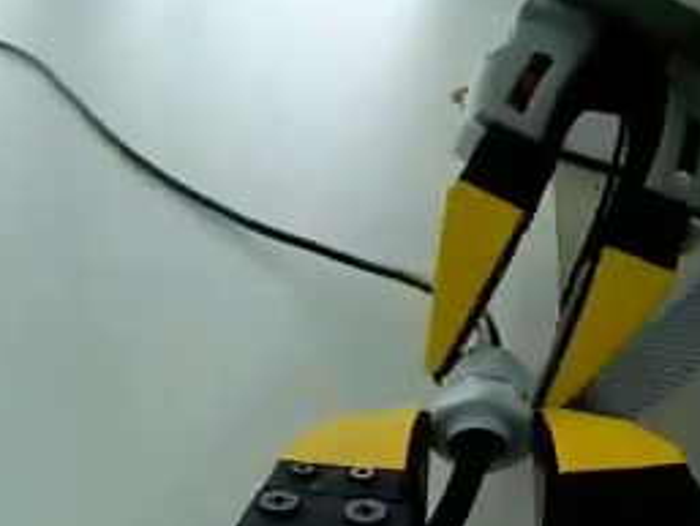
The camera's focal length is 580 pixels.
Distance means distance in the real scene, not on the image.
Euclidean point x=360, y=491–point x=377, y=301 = 219 millimeters
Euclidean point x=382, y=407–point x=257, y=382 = 55 millimeters
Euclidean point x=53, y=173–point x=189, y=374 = 180 millimeters
